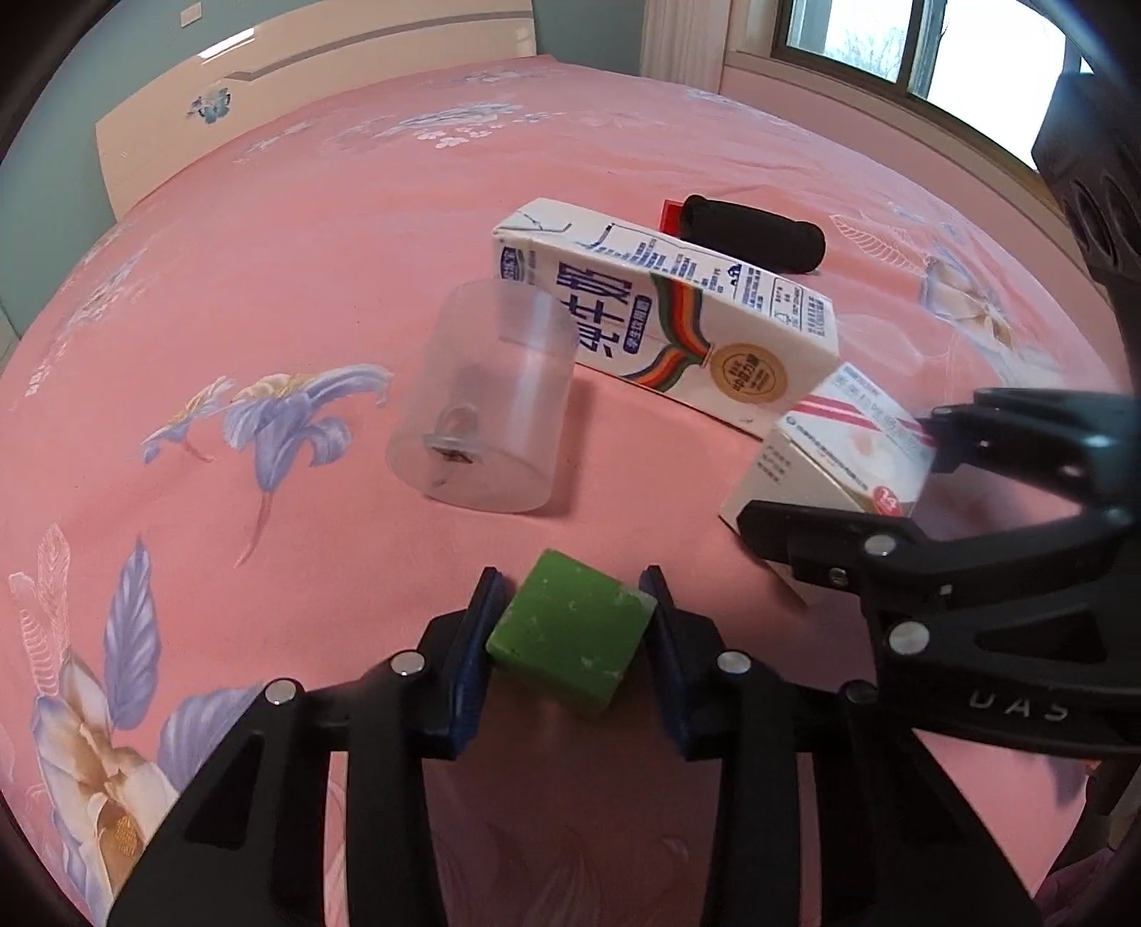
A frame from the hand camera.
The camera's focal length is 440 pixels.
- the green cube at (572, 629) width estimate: 2.9 cm
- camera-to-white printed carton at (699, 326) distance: 12.5 cm
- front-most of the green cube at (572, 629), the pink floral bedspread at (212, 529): the green cube
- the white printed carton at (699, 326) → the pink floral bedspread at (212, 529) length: 17.8 cm
